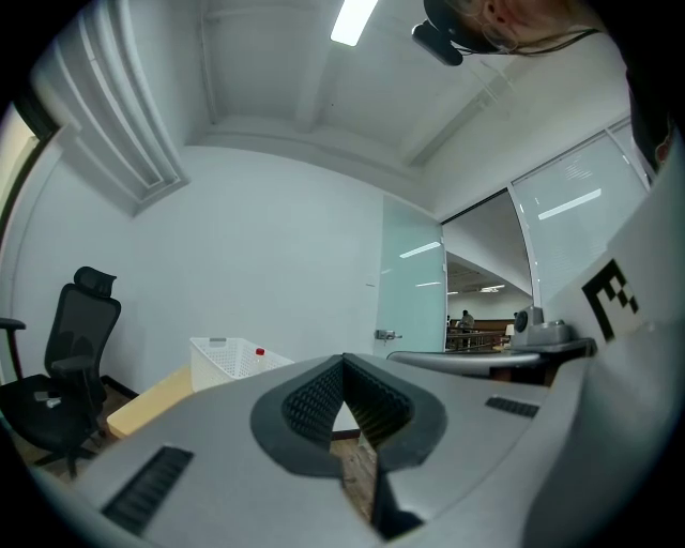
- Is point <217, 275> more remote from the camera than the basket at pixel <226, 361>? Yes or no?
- yes
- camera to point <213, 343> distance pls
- Roughly 54.8 centimetres from the viewpoint.
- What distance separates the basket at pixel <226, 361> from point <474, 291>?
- About 627.8 centimetres apart.
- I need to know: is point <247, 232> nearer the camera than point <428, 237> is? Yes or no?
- yes
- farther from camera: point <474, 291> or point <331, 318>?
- Point <474, 291>, by depth.
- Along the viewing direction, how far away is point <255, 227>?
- Roughly 121.2 centimetres.
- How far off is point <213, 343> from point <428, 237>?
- 211.9 centimetres or so.
